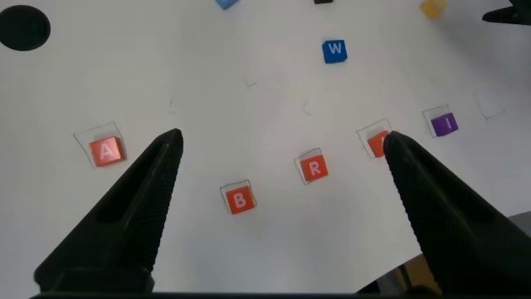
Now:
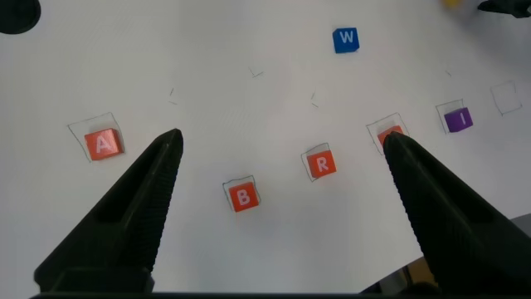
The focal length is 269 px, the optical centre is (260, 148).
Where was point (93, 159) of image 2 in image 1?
[97, 165]
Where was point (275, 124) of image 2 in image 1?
[269, 131]
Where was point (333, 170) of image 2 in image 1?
[326, 174]
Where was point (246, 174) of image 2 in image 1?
[242, 178]
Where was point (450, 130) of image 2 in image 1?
[437, 135]
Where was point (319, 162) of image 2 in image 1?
[311, 166]
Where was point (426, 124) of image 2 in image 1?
[414, 128]
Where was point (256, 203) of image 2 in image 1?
[252, 205]
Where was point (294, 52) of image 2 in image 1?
[286, 63]
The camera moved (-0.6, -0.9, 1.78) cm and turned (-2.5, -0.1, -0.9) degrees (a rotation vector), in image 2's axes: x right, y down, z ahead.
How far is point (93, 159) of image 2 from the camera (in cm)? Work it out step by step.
In image 1: (97, 165)
Lens distortion: small
Without the rotation = (97, 165) rotated by (2.5, 0.1, 0.9) degrees = (98, 151)
Parallax in y = 151 - 159 = -8 px, too small to triangulate
Depth by eye ≈ 29.4 cm
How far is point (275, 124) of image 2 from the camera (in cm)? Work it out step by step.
In image 1: (269, 131)
Lens distortion: small
Without the rotation = (269, 131) rotated by (2.5, 0.1, 0.9) degrees = (270, 119)
Parallax in x = 270 - 275 = -5 px, too small to triangulate
Depth by eye ≈ 35.2 cm
